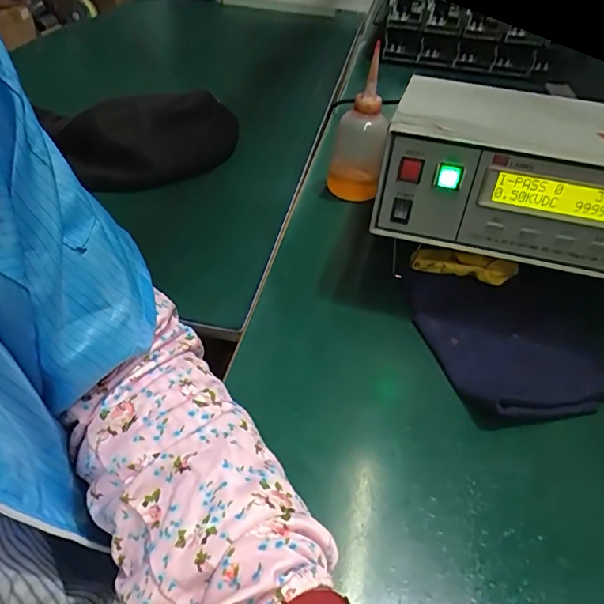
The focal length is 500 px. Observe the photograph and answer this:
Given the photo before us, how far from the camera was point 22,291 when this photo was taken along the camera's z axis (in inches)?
9.26

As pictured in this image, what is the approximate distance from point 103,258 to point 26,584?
17.1 cm

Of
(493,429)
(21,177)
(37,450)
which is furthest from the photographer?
(493,429)

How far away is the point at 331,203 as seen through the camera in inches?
24.42

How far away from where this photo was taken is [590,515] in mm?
319

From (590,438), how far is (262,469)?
249mm

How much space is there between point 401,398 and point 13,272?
0.280 metres

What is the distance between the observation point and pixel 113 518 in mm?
260

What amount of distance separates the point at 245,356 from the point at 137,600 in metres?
0.224

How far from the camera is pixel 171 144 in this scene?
661 mm

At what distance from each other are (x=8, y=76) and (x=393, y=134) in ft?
0.872

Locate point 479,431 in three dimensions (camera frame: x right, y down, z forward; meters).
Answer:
(0.130, 0.094, 0.365)

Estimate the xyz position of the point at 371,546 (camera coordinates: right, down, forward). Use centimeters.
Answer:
(4.1, 14.6, 29.9)

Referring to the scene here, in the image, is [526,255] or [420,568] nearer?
[420,568]

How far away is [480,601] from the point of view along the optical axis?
27.8cm

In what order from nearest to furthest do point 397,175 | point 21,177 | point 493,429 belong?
point 21,177, point 493,429, point 397,175

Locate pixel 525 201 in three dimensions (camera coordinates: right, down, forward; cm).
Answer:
(17.4, -7.9, 39.0)

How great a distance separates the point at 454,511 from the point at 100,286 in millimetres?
255

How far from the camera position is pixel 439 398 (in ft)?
1.272

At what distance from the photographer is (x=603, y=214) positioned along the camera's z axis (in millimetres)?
379

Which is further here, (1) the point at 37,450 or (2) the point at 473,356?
(2) the point at 473,356

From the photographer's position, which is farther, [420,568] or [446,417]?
[446,417]

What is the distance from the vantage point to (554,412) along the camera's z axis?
1.229 ft
